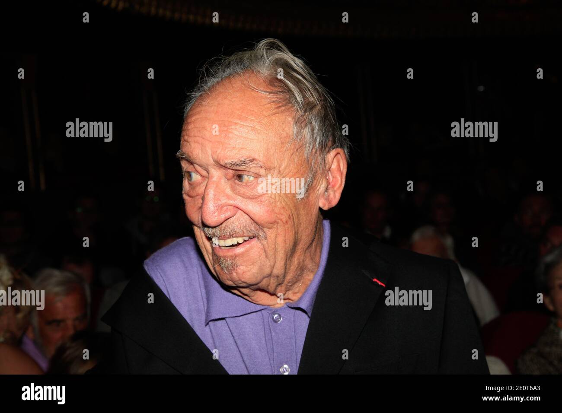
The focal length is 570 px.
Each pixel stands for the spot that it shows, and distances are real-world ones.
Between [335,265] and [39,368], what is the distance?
4.23 feet

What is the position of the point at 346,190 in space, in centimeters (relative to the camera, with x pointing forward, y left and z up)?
(581, -66, 16)

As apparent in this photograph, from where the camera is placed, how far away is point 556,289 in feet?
10.0

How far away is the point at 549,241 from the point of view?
13.5 feet

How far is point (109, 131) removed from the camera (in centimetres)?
745

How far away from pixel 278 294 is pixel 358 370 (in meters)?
0.27

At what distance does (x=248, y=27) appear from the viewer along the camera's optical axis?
16.3 ft

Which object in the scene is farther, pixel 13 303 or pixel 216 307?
pixel 13 303

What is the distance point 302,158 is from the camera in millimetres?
1338

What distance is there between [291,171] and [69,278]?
2.49 metres

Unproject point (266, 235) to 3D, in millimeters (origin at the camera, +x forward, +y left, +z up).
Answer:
(1305, 33, -65)

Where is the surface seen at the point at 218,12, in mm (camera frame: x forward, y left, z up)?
(4934, 540, 1669)

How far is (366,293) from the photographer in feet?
4.82

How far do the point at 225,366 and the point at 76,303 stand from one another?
2239 mm

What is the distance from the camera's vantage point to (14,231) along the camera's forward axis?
480 cm

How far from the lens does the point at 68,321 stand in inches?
131

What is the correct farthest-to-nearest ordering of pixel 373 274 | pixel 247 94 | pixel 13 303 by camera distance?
pixel 13 303 > pixel 373 274 > pixel 247 94

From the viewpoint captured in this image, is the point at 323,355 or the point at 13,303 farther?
the point at 13,303

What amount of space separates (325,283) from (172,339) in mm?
405

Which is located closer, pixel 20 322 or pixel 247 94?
pixel 247 94

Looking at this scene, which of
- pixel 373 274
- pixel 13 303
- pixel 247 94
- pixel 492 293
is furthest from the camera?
pixel 492 293

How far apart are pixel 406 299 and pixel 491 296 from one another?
3.14 m

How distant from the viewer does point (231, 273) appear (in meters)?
1.29
